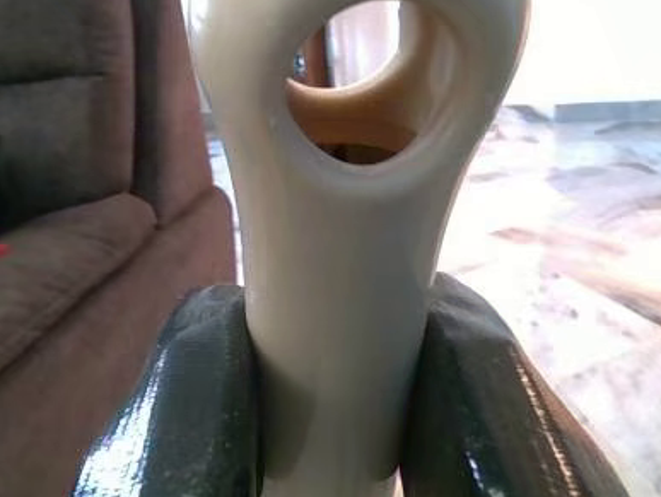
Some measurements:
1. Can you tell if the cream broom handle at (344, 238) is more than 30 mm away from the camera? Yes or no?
yes
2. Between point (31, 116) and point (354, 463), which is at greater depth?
point (31, 116)
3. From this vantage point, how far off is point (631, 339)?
1483 mm
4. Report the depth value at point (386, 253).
68 mm
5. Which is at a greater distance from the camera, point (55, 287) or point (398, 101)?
point (55, 287)
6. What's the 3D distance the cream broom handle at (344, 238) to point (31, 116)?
975 mm
